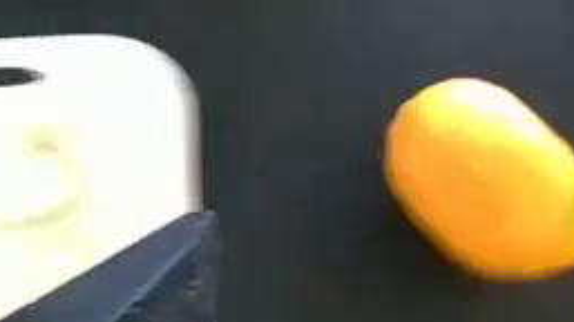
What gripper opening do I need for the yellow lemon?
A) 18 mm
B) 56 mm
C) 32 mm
B
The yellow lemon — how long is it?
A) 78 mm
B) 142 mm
A
